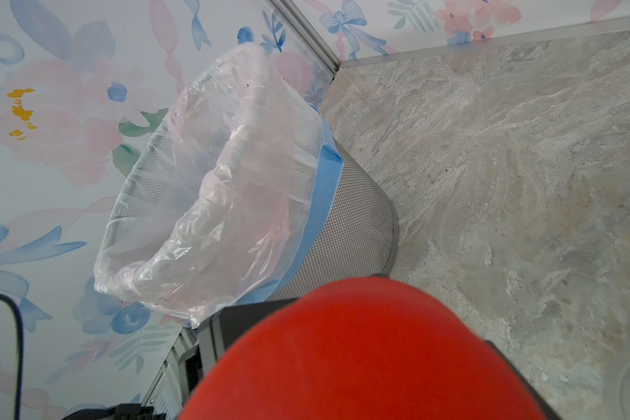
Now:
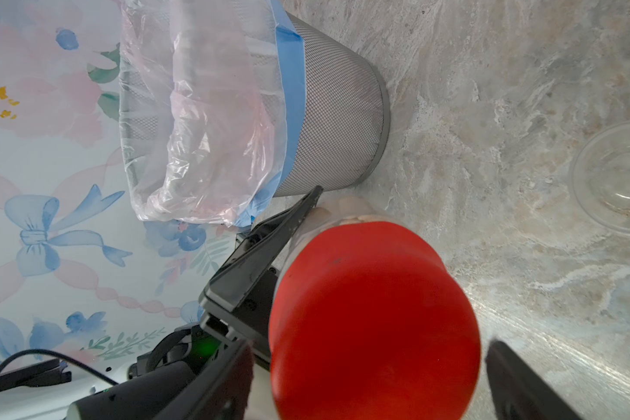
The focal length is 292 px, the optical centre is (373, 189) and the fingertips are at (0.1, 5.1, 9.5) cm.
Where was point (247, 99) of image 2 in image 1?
[275, 199]
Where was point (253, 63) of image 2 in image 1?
[292, 169]
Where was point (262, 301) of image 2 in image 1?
out of view
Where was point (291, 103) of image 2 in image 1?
[314, 214]
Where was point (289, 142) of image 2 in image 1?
[298, 252]
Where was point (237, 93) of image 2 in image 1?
[268, 192]
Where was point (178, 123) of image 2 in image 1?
[201, 203]
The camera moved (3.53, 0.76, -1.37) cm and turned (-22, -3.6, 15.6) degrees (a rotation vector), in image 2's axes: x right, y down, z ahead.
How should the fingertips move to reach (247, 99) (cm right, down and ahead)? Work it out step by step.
Same point in image 1: (275, 199)
Lens distortion: small
Corrected for the turn = (275, 199) rotated by (22, 3.6, -15.6) degrees = (282, 110)
Disparity in x = 282 - 247 = 35 px
Pixels from centre = 282 - 373 = -91 px
Depth = (focal length * move right - pixels from centre * move ahead) / disparity = (292 * 3.53 - (-91) * (-1.37)) / 35 = (1030.76 - 124.67) / 35 = 906.09 / 35 = 25.9 cm
Right of the camera ~ -11.2 cm
Down from the camera ~ -7.4 cm
Offset = (right, down, depth) - fingertips = (-11.2, -7.4, 25.9) - (0.1, 5.1, 9.5) = (-11.3, -12.5, 16.4) cm
Would the fingertips close on that exact spot? no
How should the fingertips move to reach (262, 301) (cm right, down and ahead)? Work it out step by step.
Same point in image 1: out of view, so can't triangulate
Estimated depth ~ 17.8 cm
Right of the camera ~ -6.7 cm
Down from the camera ~ 6.4 cm
Offset = (right, down, depth) - fingertips = (-6.7, 6.4, 17.8) - (0.1, 5.1, 9.5) = (-6.8, 1.3, 8.3) cm
Would the fingertips close on that exact spot? no
